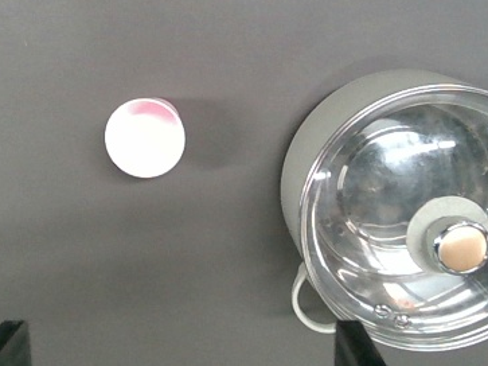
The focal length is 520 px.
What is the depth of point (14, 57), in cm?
56.2
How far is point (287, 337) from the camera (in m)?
0.633
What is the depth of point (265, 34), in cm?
55.4
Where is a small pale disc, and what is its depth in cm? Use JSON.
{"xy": [144, 137], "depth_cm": 52.4}
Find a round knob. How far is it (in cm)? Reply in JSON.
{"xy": [460, 249], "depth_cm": 40.8}
